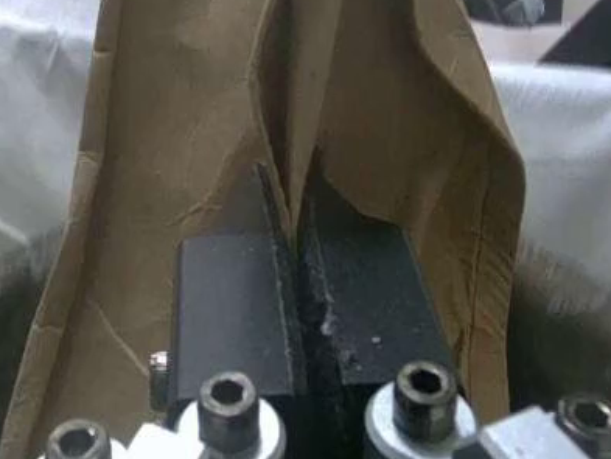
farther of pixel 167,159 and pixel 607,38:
pixel 607,38
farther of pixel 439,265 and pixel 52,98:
pixel 52,98
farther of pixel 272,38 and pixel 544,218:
pixel 544,218
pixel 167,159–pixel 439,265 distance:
6.0 centimetres
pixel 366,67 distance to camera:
14.6 centimetres
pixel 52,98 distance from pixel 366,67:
34.2 centimetres
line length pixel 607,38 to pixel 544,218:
22.1 centimetres
